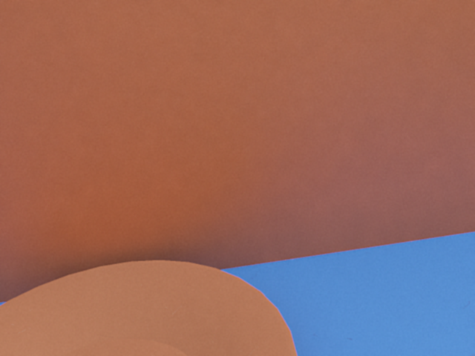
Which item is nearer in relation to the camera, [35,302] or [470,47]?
[470,47]

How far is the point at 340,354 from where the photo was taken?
0.37 metres

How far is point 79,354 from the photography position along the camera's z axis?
407 millimetres

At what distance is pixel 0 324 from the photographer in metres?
0.42

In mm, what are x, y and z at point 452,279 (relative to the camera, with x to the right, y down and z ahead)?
(98, 46, 397)

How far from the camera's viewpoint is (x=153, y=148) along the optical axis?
408 millimetres

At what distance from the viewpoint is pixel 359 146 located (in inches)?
15.78

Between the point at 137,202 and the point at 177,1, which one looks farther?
the point at 137,202

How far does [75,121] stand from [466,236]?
194 millimetres

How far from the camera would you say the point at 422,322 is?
378 mm

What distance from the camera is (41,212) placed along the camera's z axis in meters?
0.43

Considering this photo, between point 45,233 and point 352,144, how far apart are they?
16.0 centimetres

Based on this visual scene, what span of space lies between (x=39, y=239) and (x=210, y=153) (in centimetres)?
10.3

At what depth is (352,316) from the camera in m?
0.39

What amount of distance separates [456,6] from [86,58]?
0.16 m

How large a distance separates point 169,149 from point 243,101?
0.04 m

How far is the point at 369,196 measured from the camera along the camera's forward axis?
1.361 feet

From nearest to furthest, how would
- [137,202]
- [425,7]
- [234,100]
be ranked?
1. [425,7]
2. [234,100]
3. [137,202]

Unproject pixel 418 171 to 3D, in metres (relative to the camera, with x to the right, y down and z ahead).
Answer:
(0.084, -0.003, 0.406)

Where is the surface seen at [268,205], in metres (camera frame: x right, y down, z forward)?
(0.015, 0.013, 0.421)

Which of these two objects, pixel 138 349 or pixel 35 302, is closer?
pixel 138 349

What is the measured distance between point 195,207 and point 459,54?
143mm

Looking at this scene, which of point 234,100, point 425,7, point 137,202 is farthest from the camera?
point 137,202
